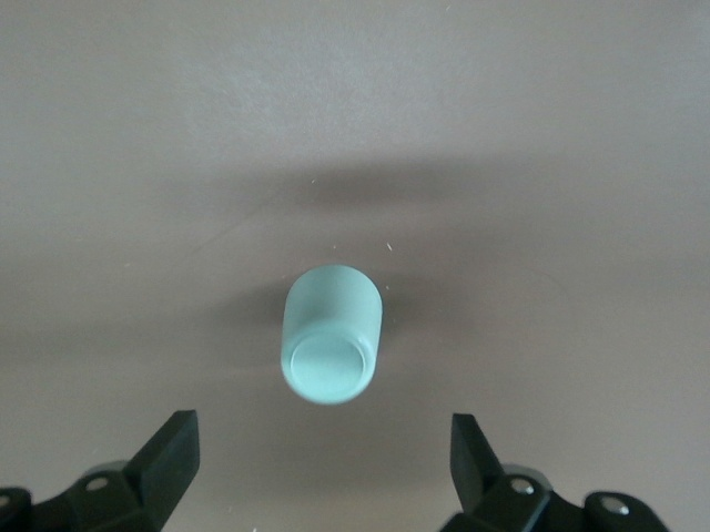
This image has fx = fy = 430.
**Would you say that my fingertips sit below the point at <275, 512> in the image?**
no

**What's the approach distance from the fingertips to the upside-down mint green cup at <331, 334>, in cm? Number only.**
9.0

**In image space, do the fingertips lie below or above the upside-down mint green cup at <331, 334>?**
below

